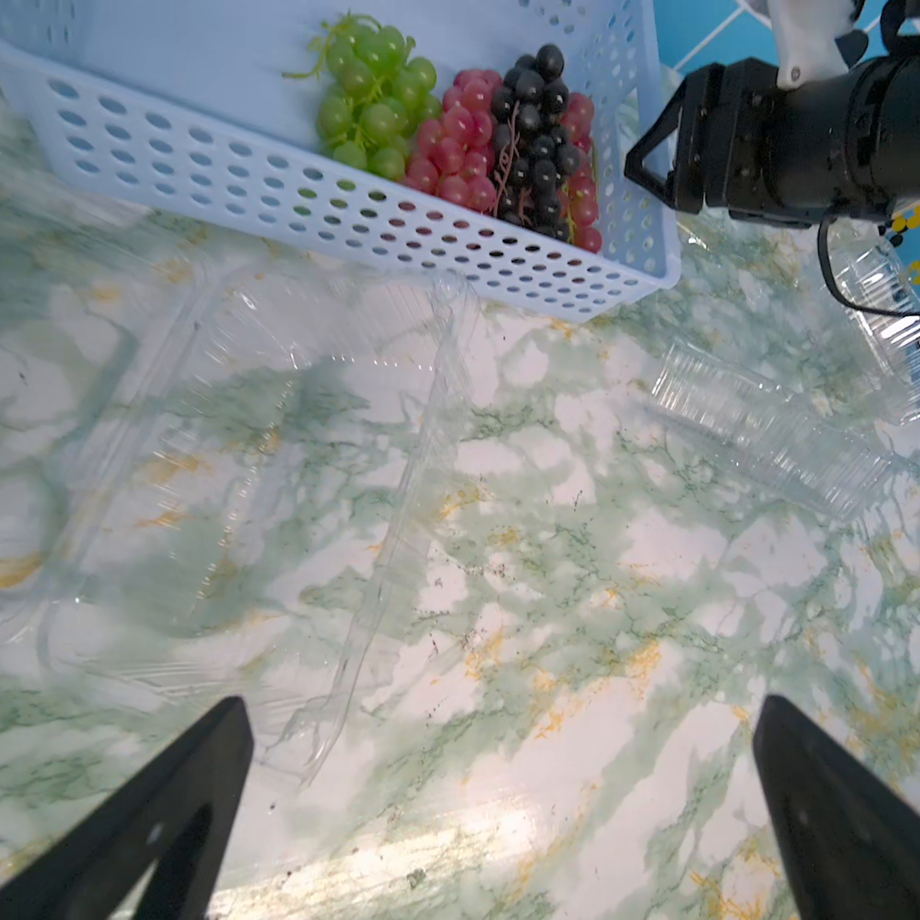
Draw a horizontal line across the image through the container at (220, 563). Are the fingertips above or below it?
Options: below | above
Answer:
below
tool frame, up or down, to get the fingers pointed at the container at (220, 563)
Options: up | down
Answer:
down
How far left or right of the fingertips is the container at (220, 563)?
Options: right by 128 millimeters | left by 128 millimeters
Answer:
left by 128 millimeters
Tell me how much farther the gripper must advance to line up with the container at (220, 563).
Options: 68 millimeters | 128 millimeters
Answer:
128 millimeters
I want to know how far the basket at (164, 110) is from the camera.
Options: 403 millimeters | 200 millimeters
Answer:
200 millimeters
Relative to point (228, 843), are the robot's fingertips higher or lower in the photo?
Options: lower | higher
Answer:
higher
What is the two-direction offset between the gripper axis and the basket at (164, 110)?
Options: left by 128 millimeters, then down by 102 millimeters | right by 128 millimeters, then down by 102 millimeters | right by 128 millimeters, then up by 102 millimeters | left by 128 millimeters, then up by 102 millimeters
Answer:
left by 128 millimeters, then up by 102 millimeters
